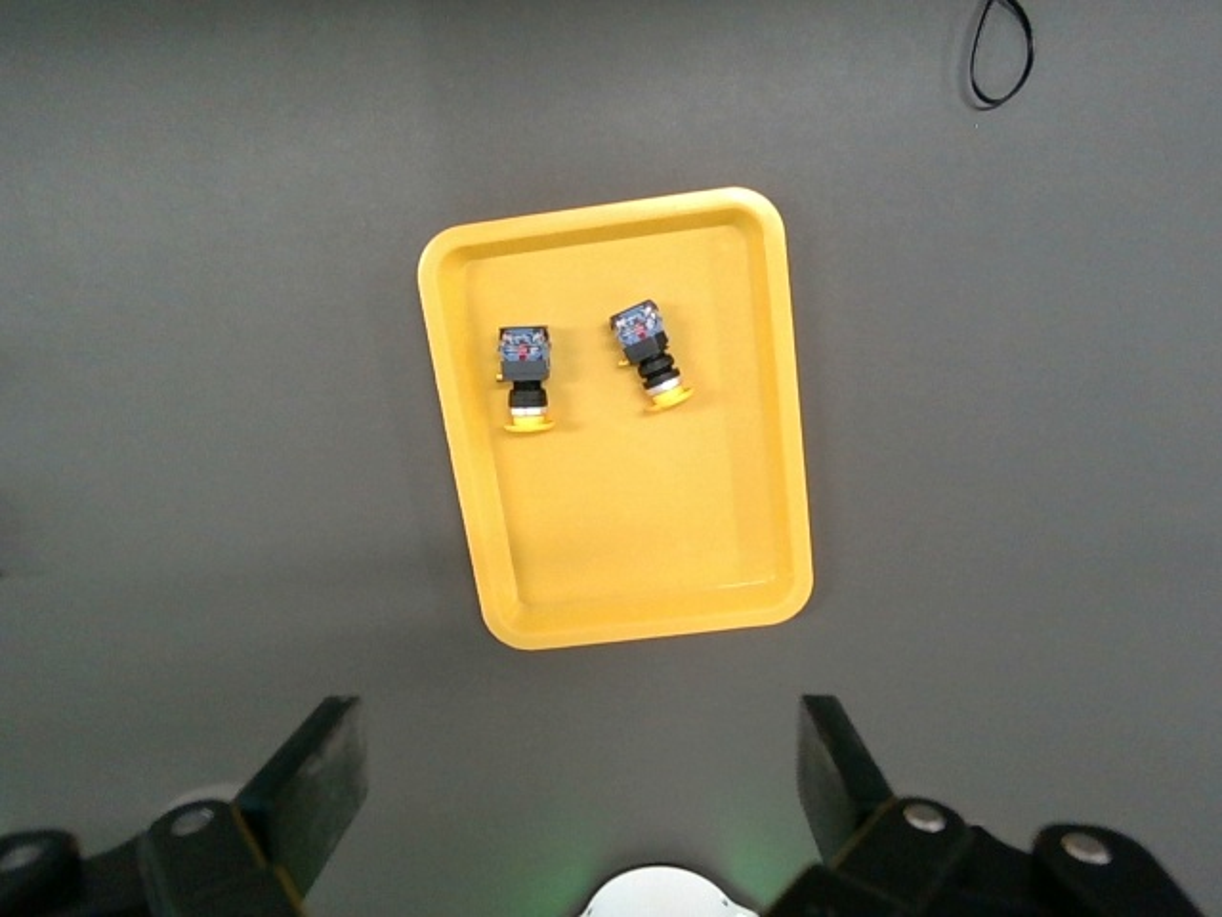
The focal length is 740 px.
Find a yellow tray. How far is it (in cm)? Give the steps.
Pixel: (625, 524)
Edge pixels: (595, 207), (645, 636)
Size in pixels = √((645 - 595)² + (636 - 207)²) = 432 px
Actual size ≈ 33.4 cm
Distance = focal length × actual size / size in pixels = 740 × 33.4 / 432 = 57.2 cm
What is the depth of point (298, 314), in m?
0.578
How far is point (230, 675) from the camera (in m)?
0.655
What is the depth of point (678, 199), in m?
0.519
